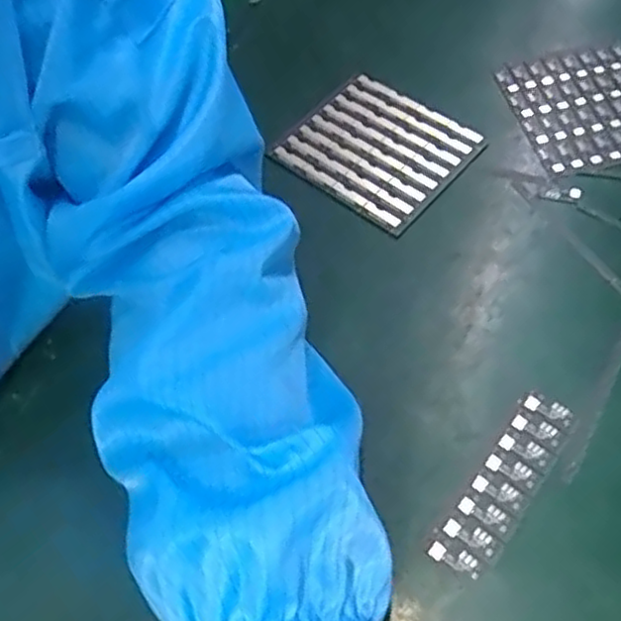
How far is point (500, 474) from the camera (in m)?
0.328
